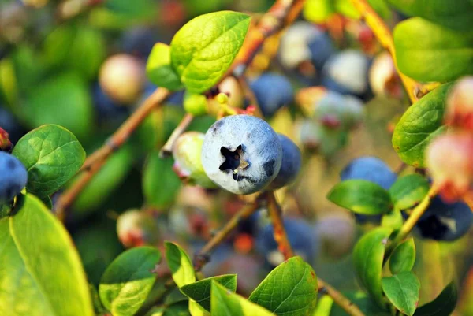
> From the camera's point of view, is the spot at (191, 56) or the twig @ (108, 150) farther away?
Of the two, the twig @ (108, 150) and the spot at (191, 56), the farther is the twig @ (108, 150).
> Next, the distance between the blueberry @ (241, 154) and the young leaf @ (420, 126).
The blueberry @ (241, 154) and the young leaf @ (420, 126) sit about 31 millimeters from each other.
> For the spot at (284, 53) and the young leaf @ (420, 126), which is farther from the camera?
As for the spot at (284, 53) and the young leaf @ (420, 126), the farther away is the spot at (284, 53).
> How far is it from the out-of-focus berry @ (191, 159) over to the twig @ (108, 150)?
Straight-line distance, the out-of-focus berry @ (191, 159) to the twig @ (108, 150): 28 millimeters.
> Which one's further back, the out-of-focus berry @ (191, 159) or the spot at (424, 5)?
As for the out-of-focus berry @ (191, 159) and the spot at (424, 5), the farther away is the out-of-focus berry @ (191, 159).
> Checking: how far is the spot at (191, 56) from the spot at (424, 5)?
In the real scene, the spot at (191, 56) and the spot at (424, 5) are separated by 46 millimeters, point to point.
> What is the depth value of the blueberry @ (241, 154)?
From the look of it, the blueberry @ (241, 154) is 142 millimeters from the camera.
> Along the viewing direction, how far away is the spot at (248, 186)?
The spot at (248, 186) is at a depth of 142 millimeters.
